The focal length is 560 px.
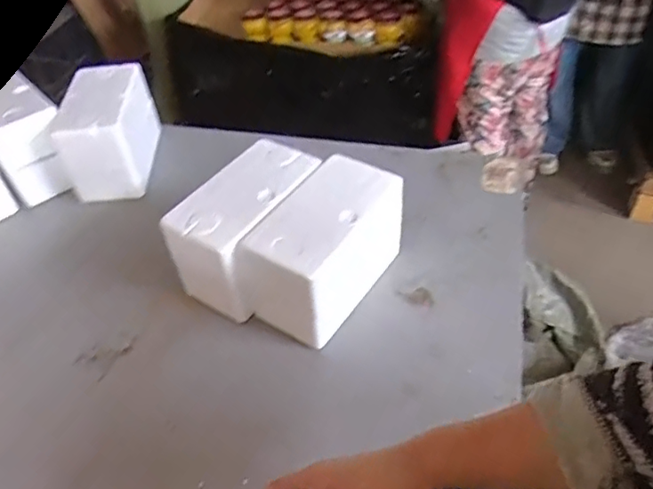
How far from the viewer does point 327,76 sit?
6.018ft

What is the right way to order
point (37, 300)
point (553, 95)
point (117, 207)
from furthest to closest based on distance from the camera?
point (553, 95) → point (117, 207) → point (37, 300)

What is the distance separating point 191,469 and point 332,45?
1437 millimetres

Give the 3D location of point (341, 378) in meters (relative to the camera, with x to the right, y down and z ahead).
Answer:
(0.019, 0.176, 0.729)

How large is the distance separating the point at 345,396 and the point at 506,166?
0.550 meters

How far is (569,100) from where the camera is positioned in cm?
209.9

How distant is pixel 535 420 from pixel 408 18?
1455mm

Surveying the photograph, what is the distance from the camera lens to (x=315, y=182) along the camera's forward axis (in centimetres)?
76.2

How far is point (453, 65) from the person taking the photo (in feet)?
5.253

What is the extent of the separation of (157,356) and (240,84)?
1.342 m

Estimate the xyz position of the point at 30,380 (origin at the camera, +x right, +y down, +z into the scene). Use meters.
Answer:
(-0.439, 0.203, 0.825)

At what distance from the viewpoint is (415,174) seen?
102.5 cm

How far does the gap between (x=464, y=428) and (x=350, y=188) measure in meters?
0.417

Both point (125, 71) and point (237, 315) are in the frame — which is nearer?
point (237, 315)

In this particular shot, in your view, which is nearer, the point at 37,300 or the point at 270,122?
the point at 37,300

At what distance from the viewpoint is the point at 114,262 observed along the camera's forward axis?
0.941 meters

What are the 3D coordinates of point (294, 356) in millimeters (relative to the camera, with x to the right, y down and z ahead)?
(-42, 151, 744)

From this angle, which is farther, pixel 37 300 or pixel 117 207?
pixel 117 207

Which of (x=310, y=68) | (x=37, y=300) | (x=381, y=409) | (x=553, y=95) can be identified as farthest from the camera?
(x=553, y=95)

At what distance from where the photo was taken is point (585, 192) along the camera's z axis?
2.134 m

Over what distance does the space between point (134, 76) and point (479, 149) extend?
99.9cm

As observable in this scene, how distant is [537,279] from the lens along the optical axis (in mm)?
1574

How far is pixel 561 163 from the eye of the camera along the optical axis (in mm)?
2204
